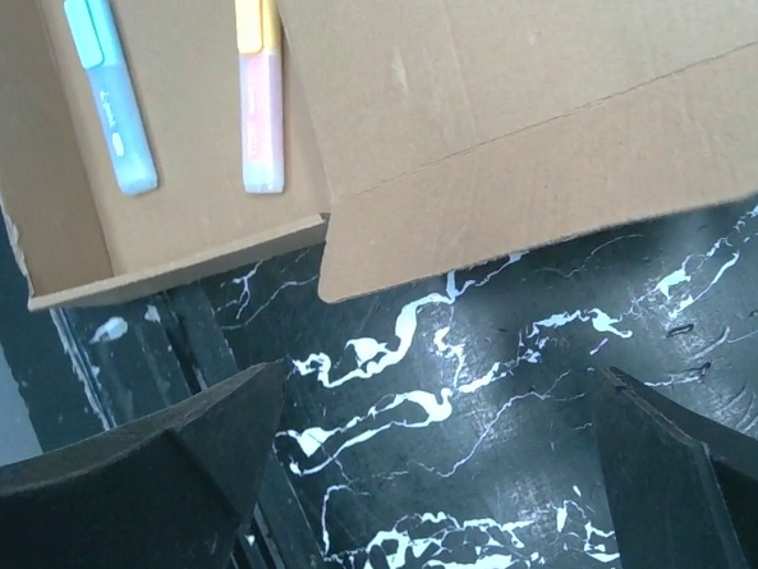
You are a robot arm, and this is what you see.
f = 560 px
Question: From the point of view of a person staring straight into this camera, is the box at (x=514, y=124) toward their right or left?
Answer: left

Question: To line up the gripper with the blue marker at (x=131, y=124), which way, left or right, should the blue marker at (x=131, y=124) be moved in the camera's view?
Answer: right

